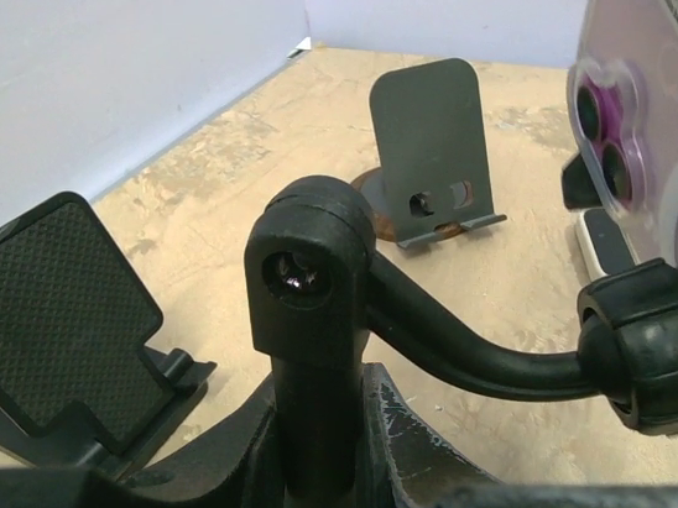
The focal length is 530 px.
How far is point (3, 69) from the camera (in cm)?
33.6
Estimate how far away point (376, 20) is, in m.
0.649
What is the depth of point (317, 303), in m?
0.082
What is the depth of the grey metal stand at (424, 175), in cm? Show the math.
Physical size ≈ 10.1 cm
Opposite edges: (403, 68), (438, 241)
Size in the image = √((438 − 403)² + (241 − 68)²) = 177 px
Distance from the camera = focal length × physical size ÷ size in the image = 530 × 10.1 ÷ 177 = 30.2 cm
